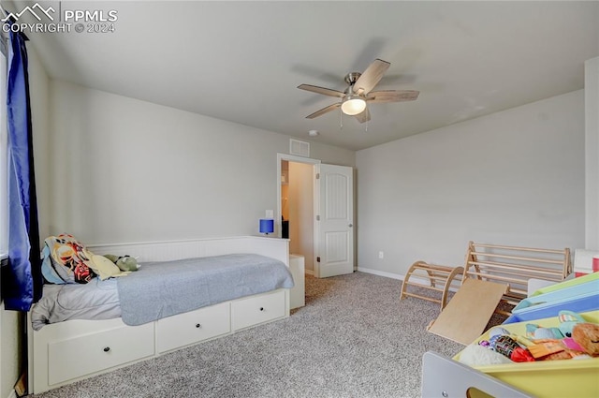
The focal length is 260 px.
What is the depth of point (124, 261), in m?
2.379
